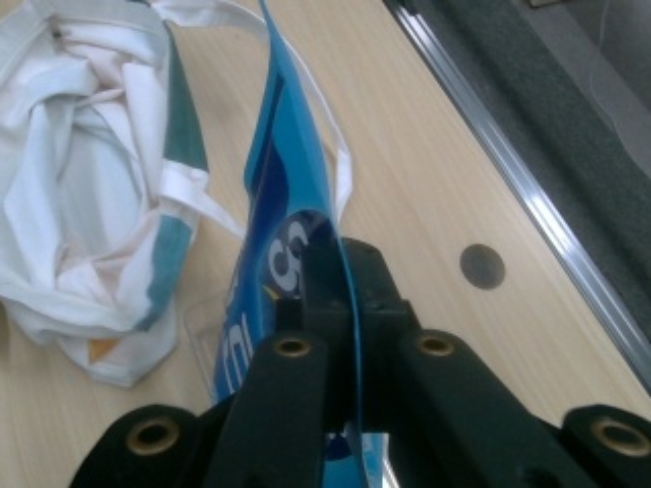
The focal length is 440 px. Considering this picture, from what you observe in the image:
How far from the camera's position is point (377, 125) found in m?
0.507

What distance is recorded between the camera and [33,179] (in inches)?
13.57

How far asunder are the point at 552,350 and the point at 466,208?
16.6 cm

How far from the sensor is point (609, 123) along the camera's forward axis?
150.8 cm

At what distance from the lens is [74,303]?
1.005ft

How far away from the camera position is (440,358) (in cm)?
6.9

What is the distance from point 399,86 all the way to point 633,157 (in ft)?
4.272

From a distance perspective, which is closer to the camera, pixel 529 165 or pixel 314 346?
pixel 314 346

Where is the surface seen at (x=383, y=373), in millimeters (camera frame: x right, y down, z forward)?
(10, 24, 81)

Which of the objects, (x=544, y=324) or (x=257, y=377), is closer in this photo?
(x=257, y=377)

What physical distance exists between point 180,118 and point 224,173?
9.4 centimetres

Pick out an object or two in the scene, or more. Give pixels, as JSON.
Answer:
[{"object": "pouch", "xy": [275, 204]}]

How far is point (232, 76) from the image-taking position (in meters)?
0.491

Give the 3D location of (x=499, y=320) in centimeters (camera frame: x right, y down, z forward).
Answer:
(17.2, 7.6, 45.3)

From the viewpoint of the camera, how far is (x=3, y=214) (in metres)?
0.350

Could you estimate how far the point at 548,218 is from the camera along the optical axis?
132.7 centimetres

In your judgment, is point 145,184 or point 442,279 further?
point 442,279

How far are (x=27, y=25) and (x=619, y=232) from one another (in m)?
1.506
